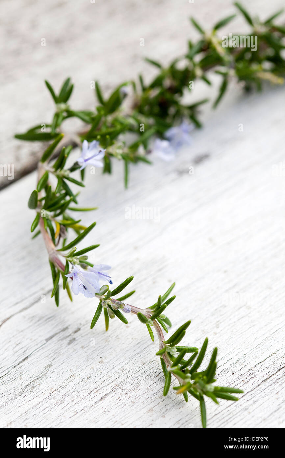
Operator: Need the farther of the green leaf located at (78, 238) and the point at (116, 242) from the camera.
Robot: The point at (116, 242).
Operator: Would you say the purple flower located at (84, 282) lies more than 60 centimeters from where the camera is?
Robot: No.
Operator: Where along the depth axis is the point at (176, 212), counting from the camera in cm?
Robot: 34.5 centimeters.
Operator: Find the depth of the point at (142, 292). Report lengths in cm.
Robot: 31.3 centimeters.
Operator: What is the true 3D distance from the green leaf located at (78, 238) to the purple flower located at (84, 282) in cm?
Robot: 2.1 centimeters.
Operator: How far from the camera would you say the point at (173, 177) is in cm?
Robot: 36.3 centimeters.
